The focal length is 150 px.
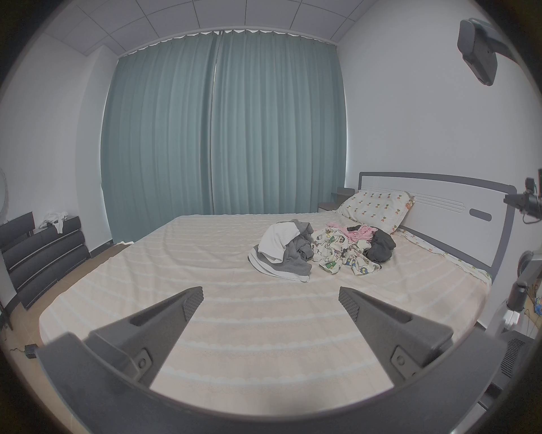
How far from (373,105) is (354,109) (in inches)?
12.85

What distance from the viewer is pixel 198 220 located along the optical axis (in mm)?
1231

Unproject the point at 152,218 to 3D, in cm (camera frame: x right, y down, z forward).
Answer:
(-150.4, 1.9, 154.3)

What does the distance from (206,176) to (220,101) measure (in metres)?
0.87

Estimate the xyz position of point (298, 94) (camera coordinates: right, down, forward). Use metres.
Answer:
(0.340, -1.473, 1.433)

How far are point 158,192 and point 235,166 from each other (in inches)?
39.12

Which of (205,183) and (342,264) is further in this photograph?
(205,183)

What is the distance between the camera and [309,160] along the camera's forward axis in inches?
64.53

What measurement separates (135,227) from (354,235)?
7.883 ft

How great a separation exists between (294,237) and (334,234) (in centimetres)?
21.8

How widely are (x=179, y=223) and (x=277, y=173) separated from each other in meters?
1.13

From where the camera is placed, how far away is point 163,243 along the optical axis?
0.74m

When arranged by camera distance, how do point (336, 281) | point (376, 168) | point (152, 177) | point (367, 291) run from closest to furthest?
point (367, 291), point (336, 281), point (376, 168), point (152, 177)

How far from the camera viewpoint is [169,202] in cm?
152.6

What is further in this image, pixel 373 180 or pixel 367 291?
pixel 373 180

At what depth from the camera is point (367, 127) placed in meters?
1.25

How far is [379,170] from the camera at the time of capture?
1.19 m

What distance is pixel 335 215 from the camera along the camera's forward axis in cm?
132.8

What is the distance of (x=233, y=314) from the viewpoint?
344mm

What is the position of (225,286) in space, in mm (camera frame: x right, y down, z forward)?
(-153, 234, 454)

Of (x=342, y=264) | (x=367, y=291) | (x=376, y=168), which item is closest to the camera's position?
(x=367, y=291)

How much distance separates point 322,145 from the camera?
1.67m

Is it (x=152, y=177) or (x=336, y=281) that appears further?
(x=152, y=177)
